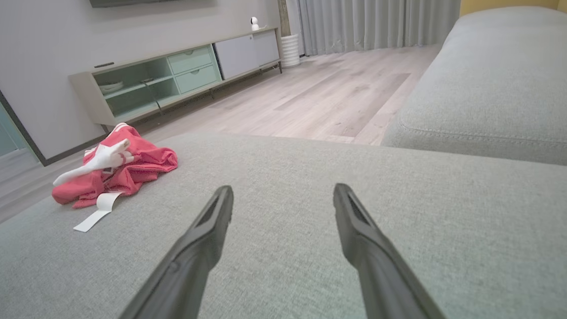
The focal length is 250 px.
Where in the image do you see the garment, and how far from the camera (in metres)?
[122, 172], 0.303 metres

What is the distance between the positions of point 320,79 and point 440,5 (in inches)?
67.26

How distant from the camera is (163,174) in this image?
34.0cm

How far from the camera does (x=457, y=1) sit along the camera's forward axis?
266.6cm

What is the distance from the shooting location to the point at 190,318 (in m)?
0.063

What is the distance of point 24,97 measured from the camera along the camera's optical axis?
1.529 metres

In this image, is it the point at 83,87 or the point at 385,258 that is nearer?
the point at 385,258

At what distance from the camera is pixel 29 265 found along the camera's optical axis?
22.9cm

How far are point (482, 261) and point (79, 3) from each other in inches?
96.27

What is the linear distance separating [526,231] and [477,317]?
8.1 cm

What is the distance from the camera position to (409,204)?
0.199 m

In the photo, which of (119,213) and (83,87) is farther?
(83,87)

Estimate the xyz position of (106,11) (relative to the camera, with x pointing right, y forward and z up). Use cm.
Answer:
(-129.6, 181.5, 108.3)

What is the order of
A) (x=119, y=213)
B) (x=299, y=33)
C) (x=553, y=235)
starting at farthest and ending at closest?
(x=299, y=33) > (x=119, y=213) > (x=553, y=235)

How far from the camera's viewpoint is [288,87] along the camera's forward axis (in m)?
2.318

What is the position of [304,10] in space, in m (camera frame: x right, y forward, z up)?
(0.296, 3.624, 2.107)

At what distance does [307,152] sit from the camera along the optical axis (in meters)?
0.329

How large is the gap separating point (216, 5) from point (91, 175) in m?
2.737
